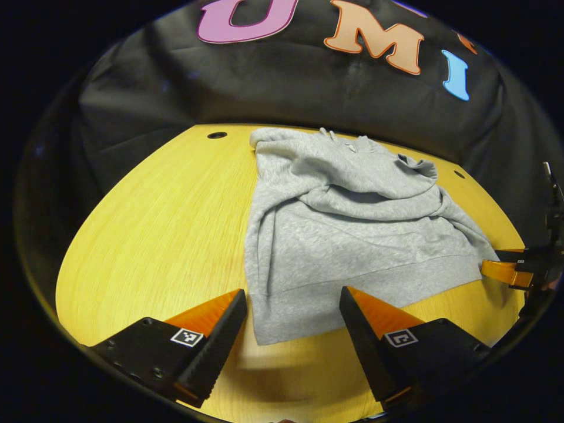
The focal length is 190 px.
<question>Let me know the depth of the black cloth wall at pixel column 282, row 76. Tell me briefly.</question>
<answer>Estimated at 38.9 centimetres.</answer>
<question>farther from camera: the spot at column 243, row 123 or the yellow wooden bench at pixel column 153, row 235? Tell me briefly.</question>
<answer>The spot at column 243, row 123 is more distant.</answer>
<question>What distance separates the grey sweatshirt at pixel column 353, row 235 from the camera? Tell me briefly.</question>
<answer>21.9 centimetres from the camera.</answer>
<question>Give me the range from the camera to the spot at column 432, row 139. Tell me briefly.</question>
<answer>It's 46.0 centimetres away.</answer>
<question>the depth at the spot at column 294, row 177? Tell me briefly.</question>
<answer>The depth is 26.4 centimetres.</answer>
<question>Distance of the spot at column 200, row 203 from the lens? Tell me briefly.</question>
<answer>24.3 centimetres from the camera.</answer>
